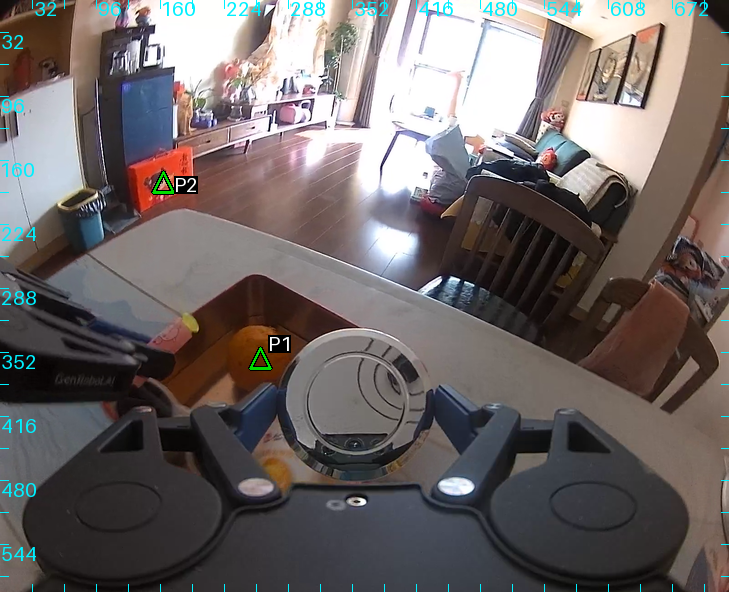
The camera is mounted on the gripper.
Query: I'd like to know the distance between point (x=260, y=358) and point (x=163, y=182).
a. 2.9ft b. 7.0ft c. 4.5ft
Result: b.
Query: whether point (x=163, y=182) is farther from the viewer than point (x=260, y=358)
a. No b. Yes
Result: b.
